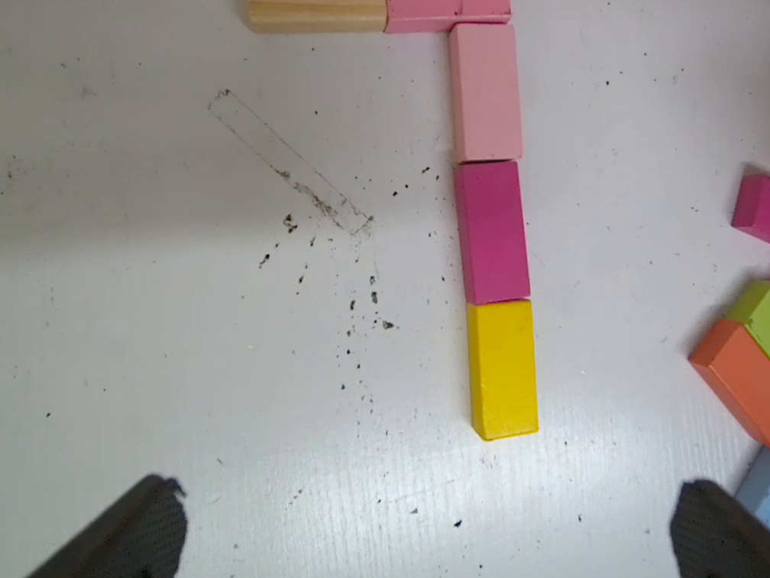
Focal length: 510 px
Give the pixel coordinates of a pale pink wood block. column 487, row 92
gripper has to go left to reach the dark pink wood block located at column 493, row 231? nope
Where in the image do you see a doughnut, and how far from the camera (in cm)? I don't see the doughnut anywhere in the frame.
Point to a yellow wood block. column 503, row 368
